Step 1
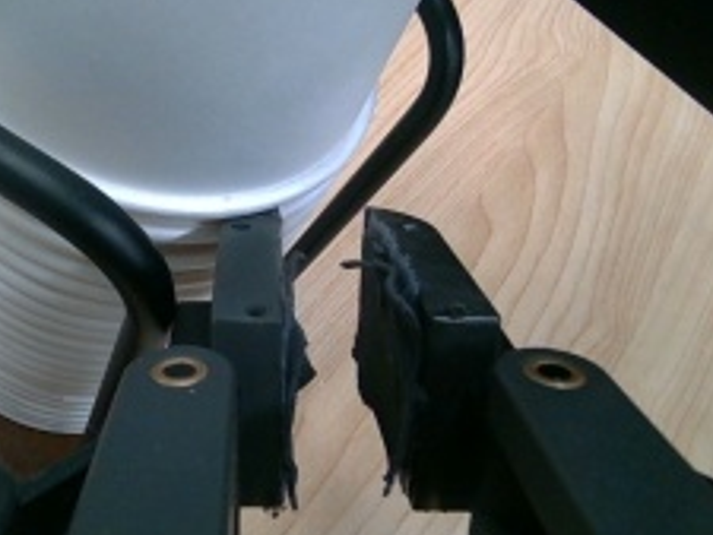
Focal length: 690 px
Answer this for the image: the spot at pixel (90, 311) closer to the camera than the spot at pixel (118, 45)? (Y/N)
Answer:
N
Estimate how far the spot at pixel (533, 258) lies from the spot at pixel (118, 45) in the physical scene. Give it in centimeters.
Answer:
24.9
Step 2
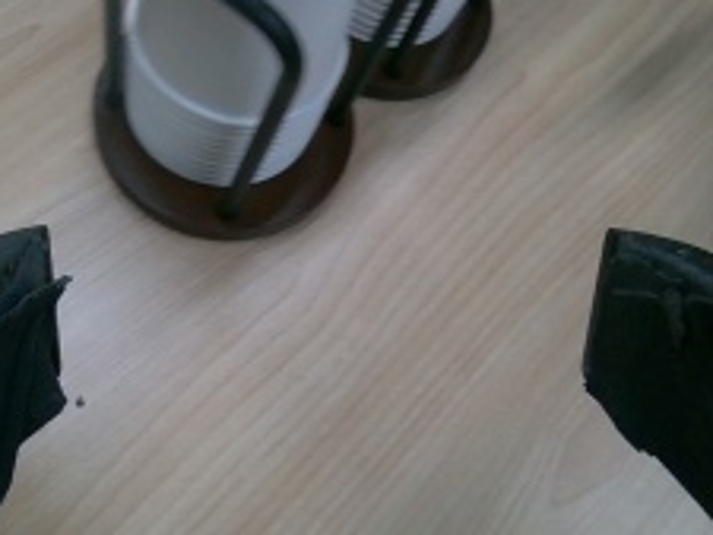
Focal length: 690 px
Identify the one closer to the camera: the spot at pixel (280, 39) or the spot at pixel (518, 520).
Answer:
spot at pixel (280, 39)
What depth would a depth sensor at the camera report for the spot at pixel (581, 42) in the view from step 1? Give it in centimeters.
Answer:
41.7
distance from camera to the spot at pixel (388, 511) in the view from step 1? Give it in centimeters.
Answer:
21.4
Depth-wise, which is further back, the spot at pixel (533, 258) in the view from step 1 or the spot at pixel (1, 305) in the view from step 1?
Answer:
spot at pixel (533, 258) in the view from step 1
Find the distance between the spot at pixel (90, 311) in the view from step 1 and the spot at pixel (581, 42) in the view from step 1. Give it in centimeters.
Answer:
37.5
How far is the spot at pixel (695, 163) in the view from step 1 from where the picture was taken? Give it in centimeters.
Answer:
40.4
